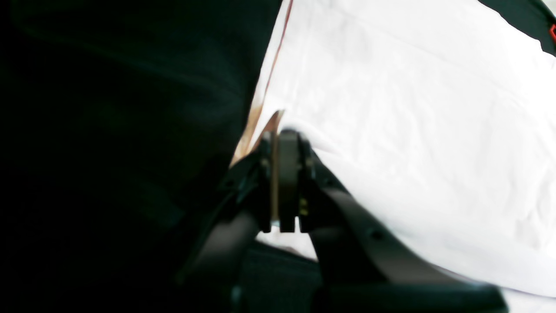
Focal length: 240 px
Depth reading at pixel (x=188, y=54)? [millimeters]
Roughly 181 mm

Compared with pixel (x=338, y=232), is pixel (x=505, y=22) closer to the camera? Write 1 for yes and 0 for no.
0

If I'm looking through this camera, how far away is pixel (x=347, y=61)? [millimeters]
Roughly 224 mm

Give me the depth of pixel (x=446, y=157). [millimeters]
Roughly 232 mm

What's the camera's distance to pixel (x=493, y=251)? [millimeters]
Roughly 208 mm

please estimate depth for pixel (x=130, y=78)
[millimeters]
Roughly 165 mm

